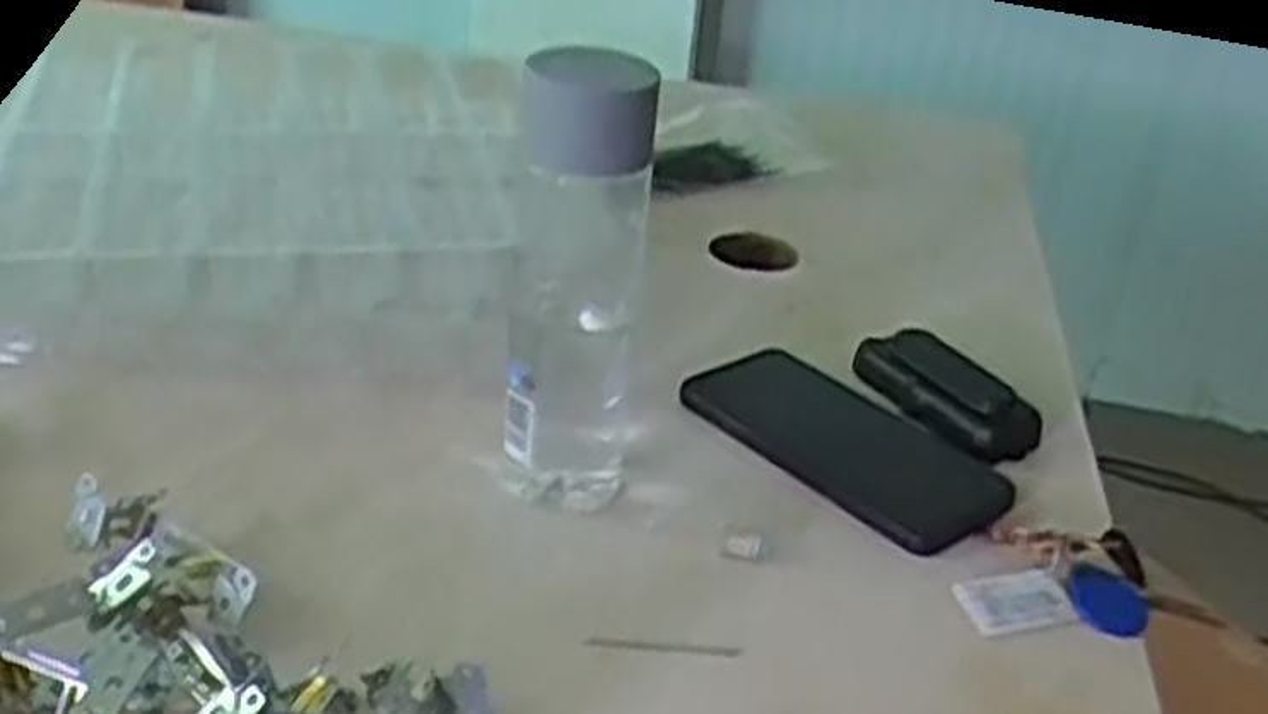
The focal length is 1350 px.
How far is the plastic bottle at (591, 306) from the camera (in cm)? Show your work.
Endpoints: (597, 47), (558, 508)
Real size ≈ 19.7 cm
Size in pixels = √((597 − 558)² + (508 − 47)²) = 463 px
Depth = focal length × real size ÷ size in pixels = 1350 × 19.7 ÷ 463 = 57.4 cm
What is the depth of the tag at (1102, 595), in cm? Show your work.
Endpoints: (1065, 581), (1148, 623)
Real size ≈ 4.0 cm
Size in pixels = √((1148 − 1065)² + (623 − 581)²) = 93 px
Depth = focal length × real size ÷ size in pixels = 1350 × 4.0 ÷ 93 = 58.1 cm
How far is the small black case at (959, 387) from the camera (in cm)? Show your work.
Endpoints: (866, 338), (1032, 451)
Real size ≈ 10.5 cm
Size in pixels = √((1032 − 866)² + (451 − 338)²) = 201 px
Depth = focal length × real size ÷ size in pixels = 1350 × 10.5 ÷ 201 = 70.5 cm
